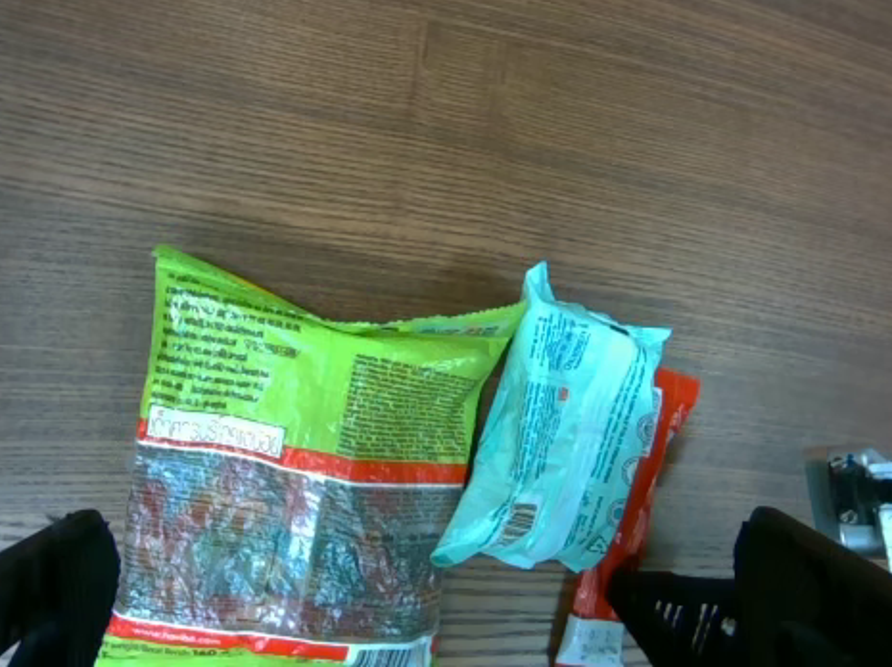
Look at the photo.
which way to nudge the arm for the green snack bag at pixel <305, 416>, left or right -> Left.
How much further along its pointing direction must the tool tip go to reach the level of the small barcode at pixel <518, 524>? Round it. Spell it out. -> Five inches.
How far does the teal packet sit from the gripper fingertips? Round it. Spell it out. -> Seven inches.
How far off is the green snack bag at pixel <305, 416> from whoever took this picture? Round it. Spell it out. -> Nine inches.
The small barcode at pixel <518, 524>: left or right of the hand? -> Right.
